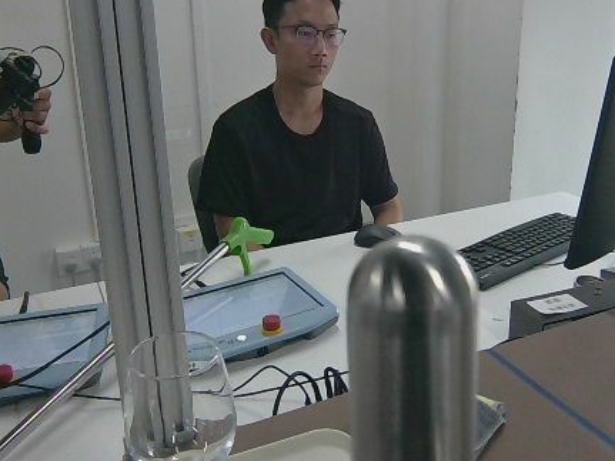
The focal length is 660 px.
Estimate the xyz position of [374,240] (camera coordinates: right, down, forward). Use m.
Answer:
(0.146, 0.022, 1.439)

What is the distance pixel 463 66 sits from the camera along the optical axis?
244.1 cm

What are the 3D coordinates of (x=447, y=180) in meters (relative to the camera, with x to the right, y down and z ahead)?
(0.570, -0.203, 2.664)

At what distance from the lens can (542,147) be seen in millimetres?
2387

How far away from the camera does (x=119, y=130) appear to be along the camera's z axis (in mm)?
543

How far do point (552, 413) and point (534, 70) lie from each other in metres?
1.809

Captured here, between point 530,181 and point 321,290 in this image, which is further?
point 530,181

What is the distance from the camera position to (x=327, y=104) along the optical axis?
1726 mm

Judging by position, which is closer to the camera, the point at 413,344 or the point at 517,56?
the point at 413,344

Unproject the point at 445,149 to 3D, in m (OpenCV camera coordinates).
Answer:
(0.558, -0.328, 2.629)

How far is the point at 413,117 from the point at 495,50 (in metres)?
0.525

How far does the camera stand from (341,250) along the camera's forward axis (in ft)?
4.687

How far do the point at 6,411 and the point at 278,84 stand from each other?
3.301 ft

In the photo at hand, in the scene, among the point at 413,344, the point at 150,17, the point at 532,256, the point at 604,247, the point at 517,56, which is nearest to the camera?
the point at 413,344

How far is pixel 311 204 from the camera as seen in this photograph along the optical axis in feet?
5.552

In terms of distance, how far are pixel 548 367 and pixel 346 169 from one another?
1.009 meters

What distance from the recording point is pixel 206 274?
131.9 centimetres

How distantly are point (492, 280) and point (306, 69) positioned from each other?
700mm

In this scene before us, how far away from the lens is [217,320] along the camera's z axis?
1.110m

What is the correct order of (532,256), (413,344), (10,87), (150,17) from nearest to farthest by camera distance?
1. (413,344)
2. (150,17)
3. (10,87)
4. (532,256)

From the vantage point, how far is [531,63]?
2.242m

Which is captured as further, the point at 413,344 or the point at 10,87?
the point at 10,87

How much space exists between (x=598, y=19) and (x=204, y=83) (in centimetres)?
148.4
